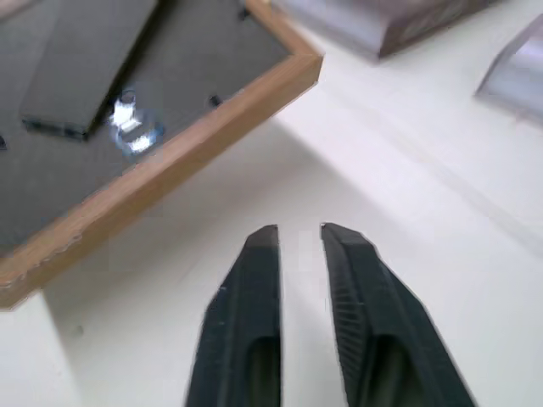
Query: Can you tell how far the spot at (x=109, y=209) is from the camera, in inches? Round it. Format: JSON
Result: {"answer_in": 5}
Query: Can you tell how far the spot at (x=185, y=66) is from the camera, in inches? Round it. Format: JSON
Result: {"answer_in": 6}
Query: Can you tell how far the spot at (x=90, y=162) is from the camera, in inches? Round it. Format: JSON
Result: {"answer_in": 5}
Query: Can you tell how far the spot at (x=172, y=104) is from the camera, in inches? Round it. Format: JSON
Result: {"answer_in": 6}
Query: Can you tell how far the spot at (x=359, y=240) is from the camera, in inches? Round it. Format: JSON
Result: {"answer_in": 3}
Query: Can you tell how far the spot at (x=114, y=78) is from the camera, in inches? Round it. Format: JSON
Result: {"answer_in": 6}
